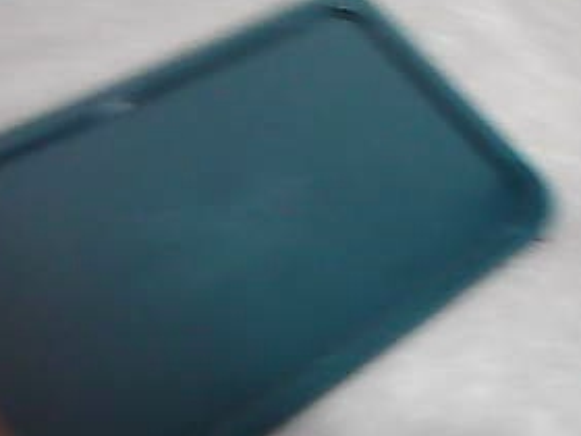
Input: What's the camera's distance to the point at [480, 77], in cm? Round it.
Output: roughly 47 centimetres
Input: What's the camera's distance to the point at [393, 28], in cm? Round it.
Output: roughly 47 centimetres
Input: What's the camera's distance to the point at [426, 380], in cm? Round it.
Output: roughly 37 centimetres
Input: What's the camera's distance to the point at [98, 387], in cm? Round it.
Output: roughly 35 centimetres
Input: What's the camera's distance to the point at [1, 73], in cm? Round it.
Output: roughly 43 centimetres
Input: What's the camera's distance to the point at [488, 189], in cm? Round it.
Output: roughly 43 centimetres
